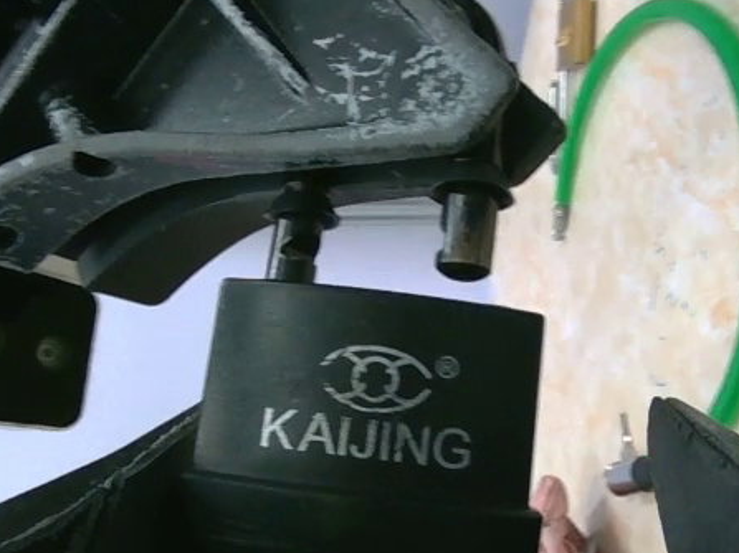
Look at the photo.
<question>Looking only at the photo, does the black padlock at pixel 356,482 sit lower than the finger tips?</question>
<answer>yes</answer>
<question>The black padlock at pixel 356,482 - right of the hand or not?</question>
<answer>no</answer>
